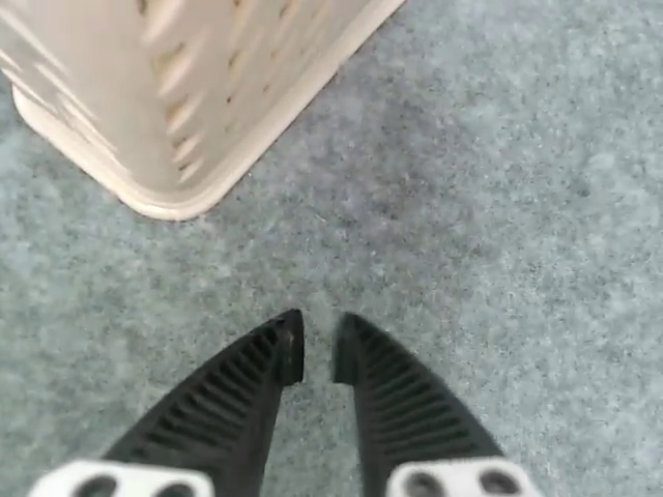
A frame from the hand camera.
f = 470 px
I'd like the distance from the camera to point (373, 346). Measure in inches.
4.5
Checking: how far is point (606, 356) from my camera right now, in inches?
6.7
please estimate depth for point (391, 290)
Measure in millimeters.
157
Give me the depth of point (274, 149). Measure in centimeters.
15.8
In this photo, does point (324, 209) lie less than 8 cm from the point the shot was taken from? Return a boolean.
false
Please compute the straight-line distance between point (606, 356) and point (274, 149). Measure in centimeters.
13.9
